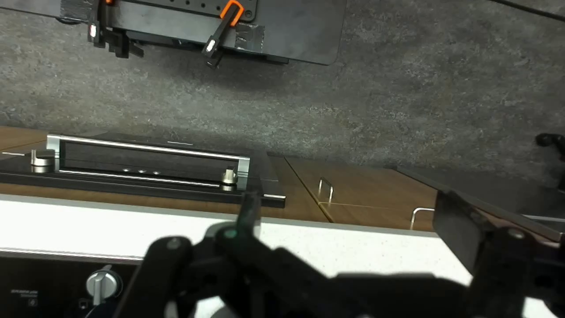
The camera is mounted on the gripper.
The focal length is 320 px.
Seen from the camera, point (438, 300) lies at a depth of 0.086 m.
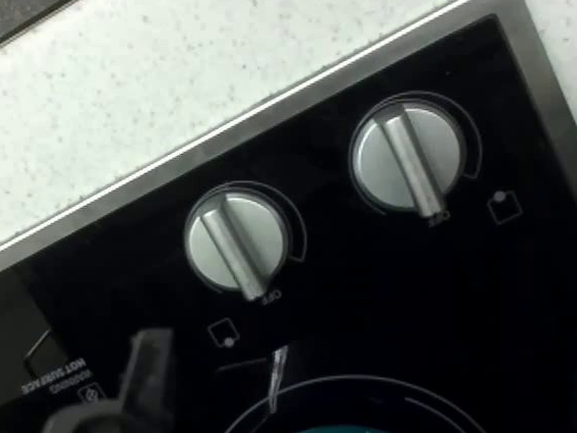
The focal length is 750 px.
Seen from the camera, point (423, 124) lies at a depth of 0.286 m.
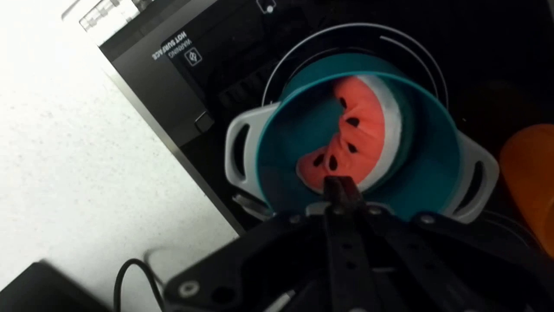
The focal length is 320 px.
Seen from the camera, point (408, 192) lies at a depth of 0.203 m.
